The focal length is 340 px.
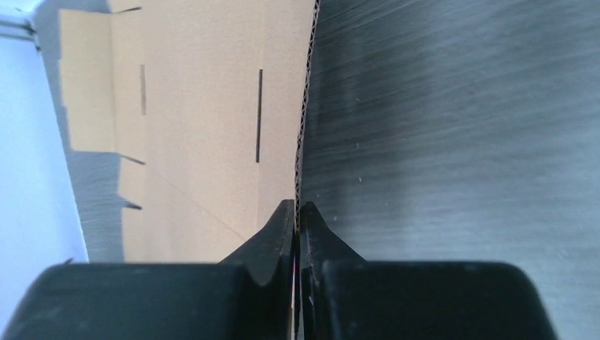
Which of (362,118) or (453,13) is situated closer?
(453,13)

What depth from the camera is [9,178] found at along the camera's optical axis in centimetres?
57.1

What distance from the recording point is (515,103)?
0.208 meters

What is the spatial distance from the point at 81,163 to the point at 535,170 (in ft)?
1.915

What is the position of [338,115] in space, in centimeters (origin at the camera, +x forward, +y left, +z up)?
(27.5, -3.2, 4.5)

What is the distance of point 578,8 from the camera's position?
185 mm

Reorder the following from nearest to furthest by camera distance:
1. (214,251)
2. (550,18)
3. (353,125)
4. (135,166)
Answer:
(550,18)
(353,125)
(214,251)
(135,166)

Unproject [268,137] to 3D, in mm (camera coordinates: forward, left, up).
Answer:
(291, 26, 28)

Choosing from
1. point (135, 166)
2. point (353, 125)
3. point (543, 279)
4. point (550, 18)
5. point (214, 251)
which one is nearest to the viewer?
point (550, 18)

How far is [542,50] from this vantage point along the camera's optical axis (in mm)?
197

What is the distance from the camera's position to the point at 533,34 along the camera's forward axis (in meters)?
0.198

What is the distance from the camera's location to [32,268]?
0.581 m

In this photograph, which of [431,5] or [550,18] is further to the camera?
[431,5]

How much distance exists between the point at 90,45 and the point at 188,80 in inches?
7.29

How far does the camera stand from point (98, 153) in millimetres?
493

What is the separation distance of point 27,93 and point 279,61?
22.73 inches

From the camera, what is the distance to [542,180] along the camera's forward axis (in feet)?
0.677

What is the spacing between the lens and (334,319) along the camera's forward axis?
0.105 ft

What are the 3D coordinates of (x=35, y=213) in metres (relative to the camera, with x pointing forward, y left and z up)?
(0.597, 0.466, -0.076)

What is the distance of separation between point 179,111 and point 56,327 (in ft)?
1.177

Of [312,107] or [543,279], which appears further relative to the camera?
[312,107]

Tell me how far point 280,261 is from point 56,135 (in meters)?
0.630

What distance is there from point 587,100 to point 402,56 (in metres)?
0.112
